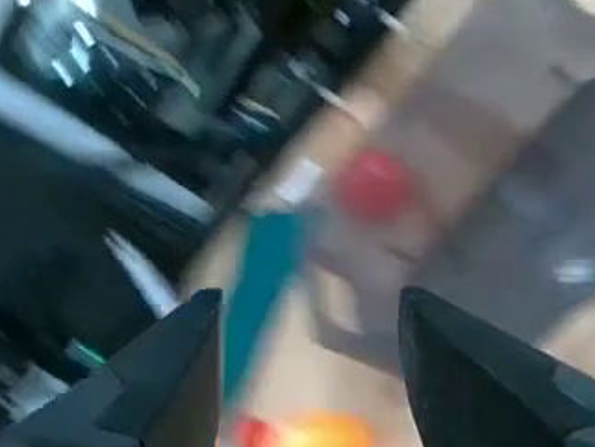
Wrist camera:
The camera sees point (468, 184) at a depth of 39.7 centimeters.
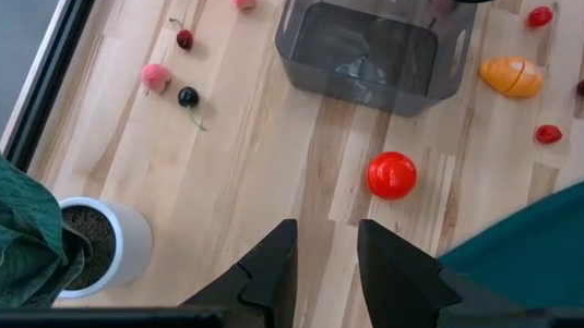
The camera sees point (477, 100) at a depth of 43.9 centimeters.
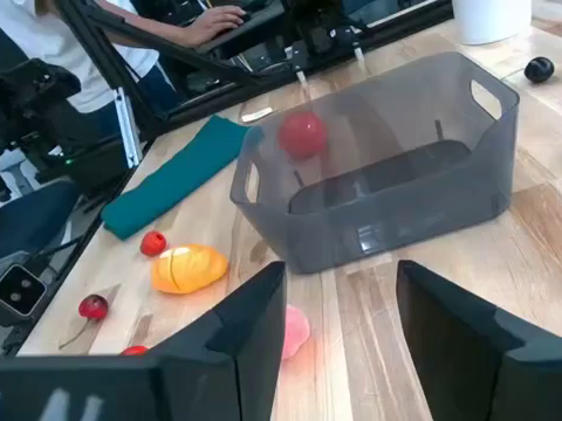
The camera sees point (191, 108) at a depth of 76.9 centimeters.
